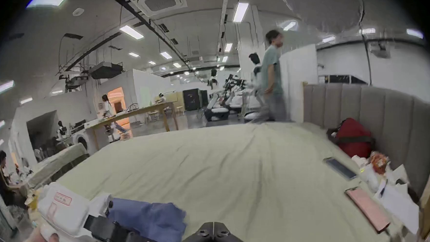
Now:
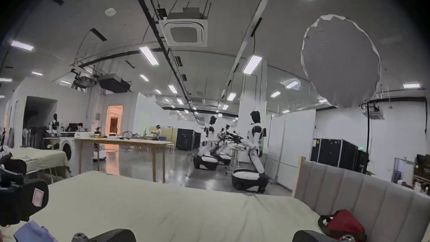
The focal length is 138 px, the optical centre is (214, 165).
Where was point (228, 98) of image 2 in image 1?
[226, 50]
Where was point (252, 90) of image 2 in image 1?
[247, 36]
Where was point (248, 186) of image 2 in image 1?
hidden
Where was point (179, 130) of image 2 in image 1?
[184, 92]
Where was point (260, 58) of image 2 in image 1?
[246, 4]
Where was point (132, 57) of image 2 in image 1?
[116, 40]
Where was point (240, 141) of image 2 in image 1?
[244, 84]
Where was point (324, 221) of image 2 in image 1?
[332, 133]
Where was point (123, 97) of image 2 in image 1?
[119, 79]
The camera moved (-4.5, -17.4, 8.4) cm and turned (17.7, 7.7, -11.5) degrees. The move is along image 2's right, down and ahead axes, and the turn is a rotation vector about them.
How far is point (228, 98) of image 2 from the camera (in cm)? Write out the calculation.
In image 1: (226, 50)
Lens distortion: too large to triangulate
Estimated depth ≈ 689.3 cm
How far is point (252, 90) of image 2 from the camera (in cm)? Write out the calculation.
In image 1: (247, 36)
Lens distortion: too large to triangulate
Estimated depth ≈ 541.9 cm
